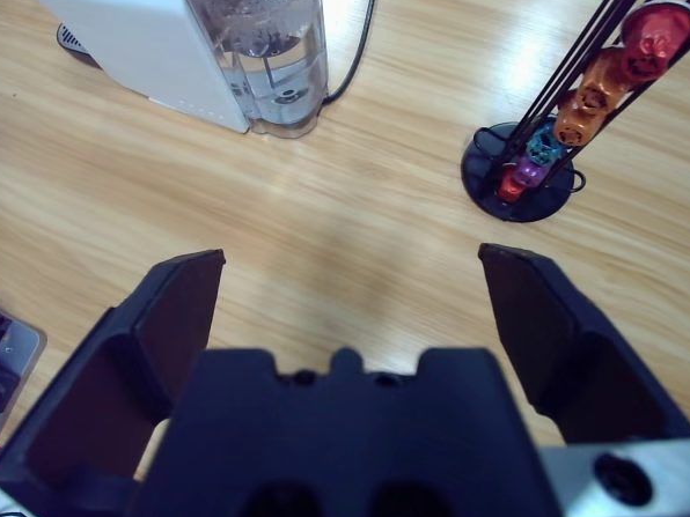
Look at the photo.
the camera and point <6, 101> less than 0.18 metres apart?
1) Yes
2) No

2

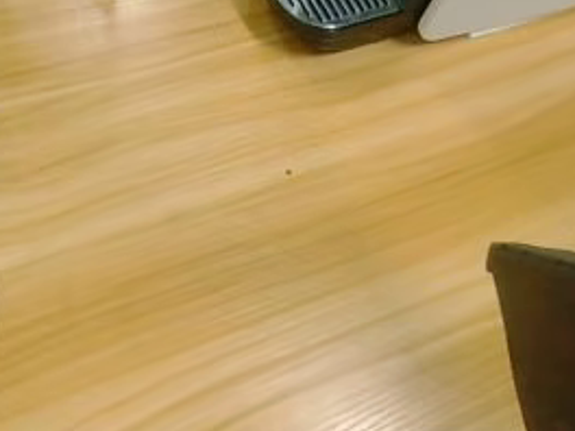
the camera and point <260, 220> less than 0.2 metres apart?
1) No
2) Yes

1

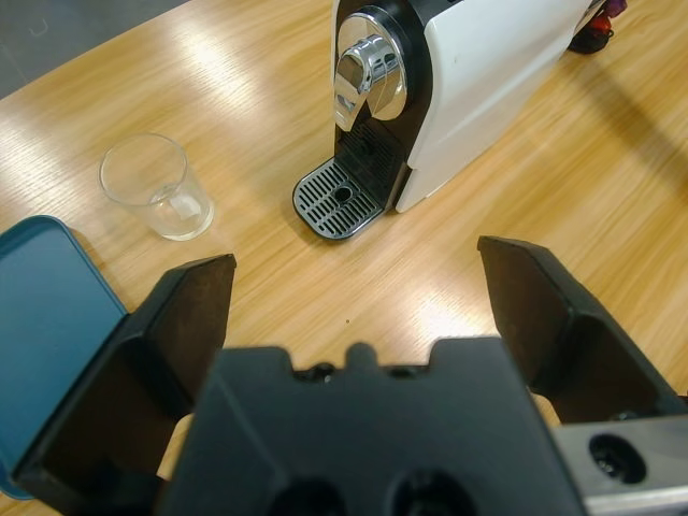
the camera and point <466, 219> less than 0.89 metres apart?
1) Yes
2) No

1

